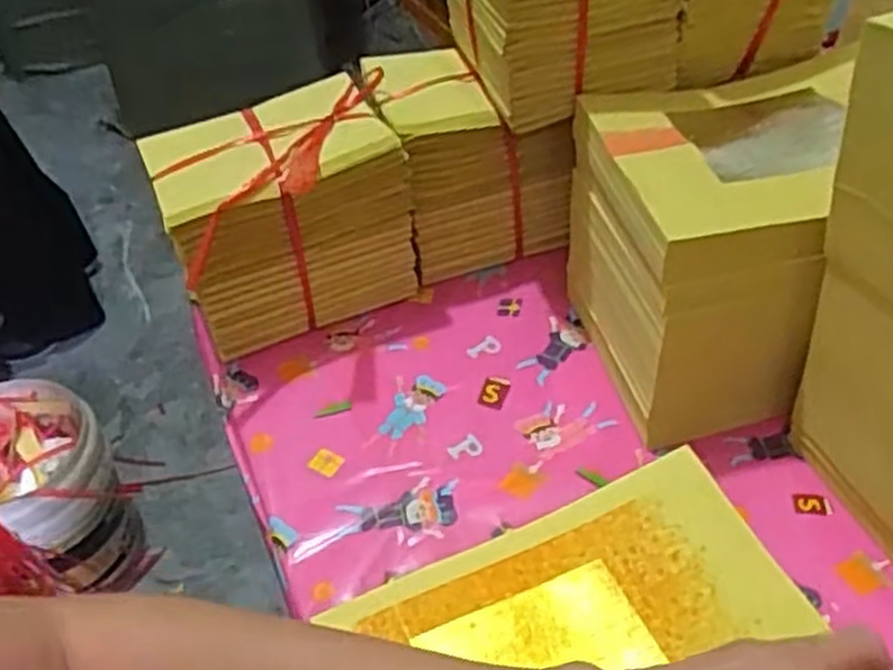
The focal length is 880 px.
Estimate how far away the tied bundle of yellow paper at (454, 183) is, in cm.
68.6
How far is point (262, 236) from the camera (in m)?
0.587
